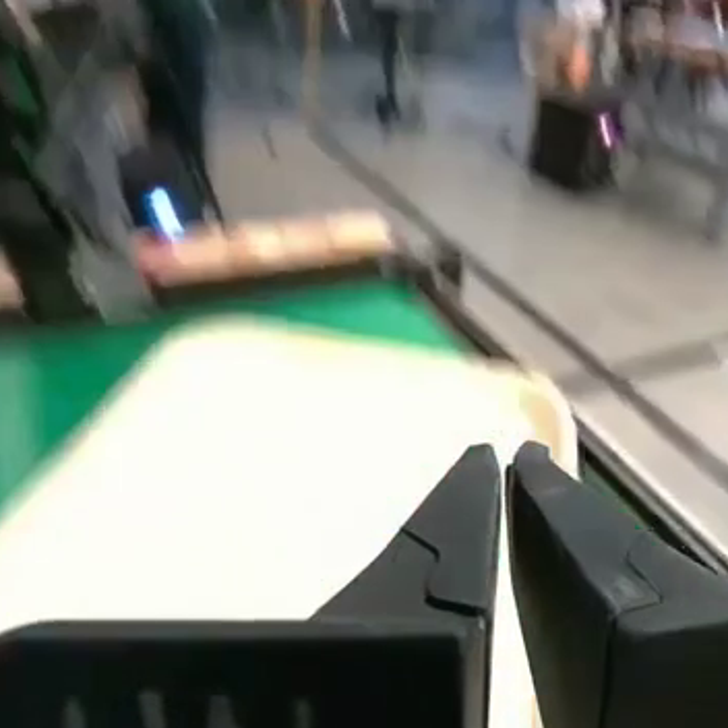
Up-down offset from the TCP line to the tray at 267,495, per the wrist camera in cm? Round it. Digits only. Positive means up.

-18

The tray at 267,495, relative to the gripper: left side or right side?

left

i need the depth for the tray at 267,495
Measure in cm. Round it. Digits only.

45

